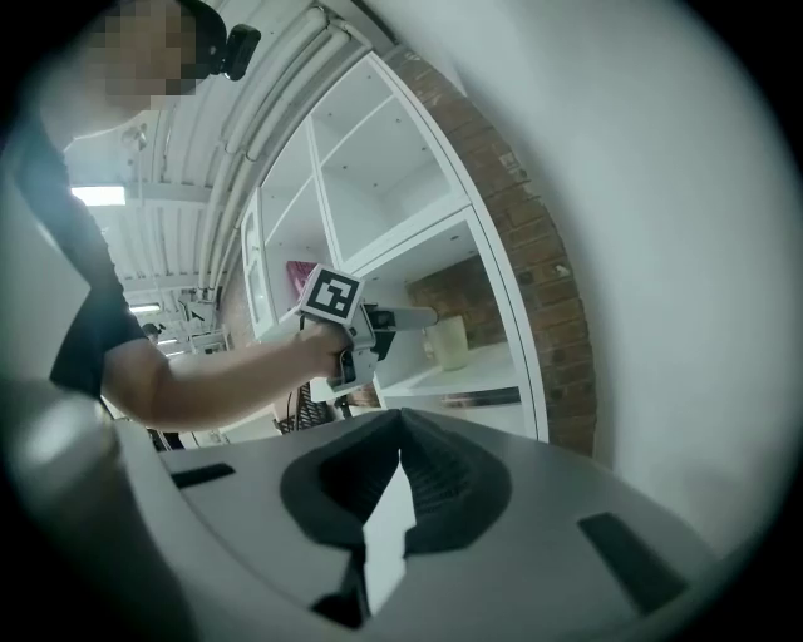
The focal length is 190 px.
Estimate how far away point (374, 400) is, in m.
0.811
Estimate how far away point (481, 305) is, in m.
0.537
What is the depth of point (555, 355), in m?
0.437
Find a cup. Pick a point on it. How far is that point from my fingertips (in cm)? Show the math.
Where the fingertips would meet: pixel (389, 406), depth ≈ 10.7 cm
Cup: pixel (449, 342), depth ≈ 34.1 cm
Ahead = object depth - fingertip depth = 34.1 - 10.7 = 23.4 cm
Right of the fingertips ≈ 9.6 cm
Down from the fingertips ≈ -0.7 cm
Straight-line distance = √(ahead² + right² + down²) = √(23.4² + 9.6² + (-0.7)²) = 25.3 cm
